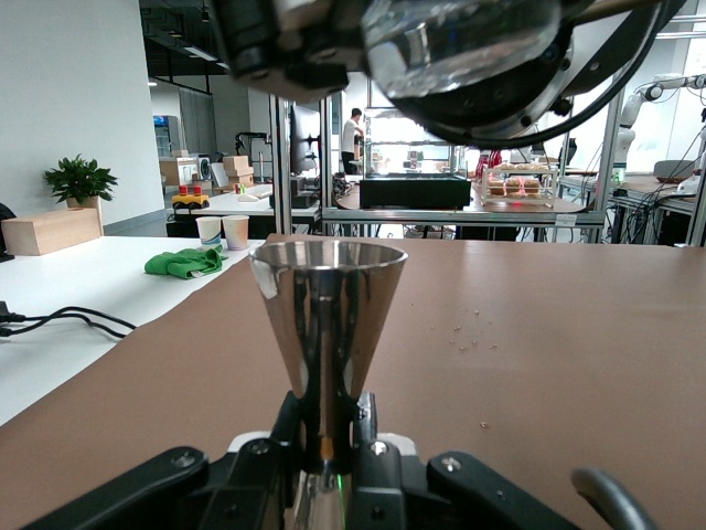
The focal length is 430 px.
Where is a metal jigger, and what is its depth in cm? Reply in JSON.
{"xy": [327, 289], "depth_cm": 10.6}
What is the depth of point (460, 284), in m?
0.852
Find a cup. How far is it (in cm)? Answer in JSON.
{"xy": [234, 223], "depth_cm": 115.7}
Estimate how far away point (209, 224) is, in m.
1.167
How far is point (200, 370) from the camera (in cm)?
52.5
